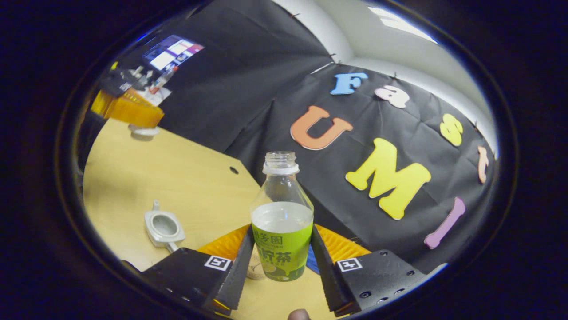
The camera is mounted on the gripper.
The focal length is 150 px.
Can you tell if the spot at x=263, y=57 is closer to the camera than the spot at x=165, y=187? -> No
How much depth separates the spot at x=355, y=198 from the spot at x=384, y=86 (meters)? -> 0.236 meters
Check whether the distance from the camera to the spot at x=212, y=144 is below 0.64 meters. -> No
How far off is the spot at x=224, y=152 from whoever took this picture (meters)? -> 1.037 meters
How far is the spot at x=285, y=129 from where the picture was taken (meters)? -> 0.888 meters
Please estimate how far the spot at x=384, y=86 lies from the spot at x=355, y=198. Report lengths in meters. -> 1.045 meters
